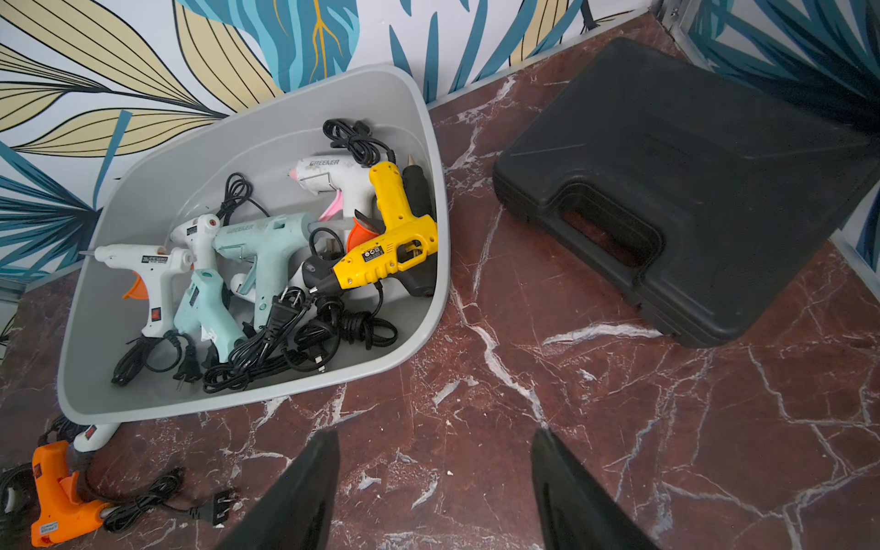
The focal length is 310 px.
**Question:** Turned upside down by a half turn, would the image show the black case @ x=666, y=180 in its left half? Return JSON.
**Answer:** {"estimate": "yes"}

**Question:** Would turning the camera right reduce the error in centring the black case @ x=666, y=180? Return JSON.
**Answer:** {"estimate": "yes"}

